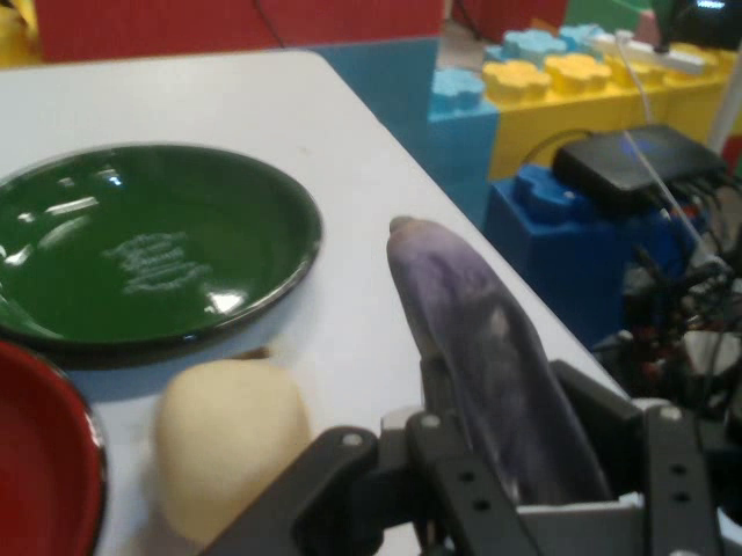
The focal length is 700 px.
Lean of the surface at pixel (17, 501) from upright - 74°
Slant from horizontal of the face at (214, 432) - 14°
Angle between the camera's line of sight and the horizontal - 37°
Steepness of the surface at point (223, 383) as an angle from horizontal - 7°
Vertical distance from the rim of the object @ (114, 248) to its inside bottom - 3 cm
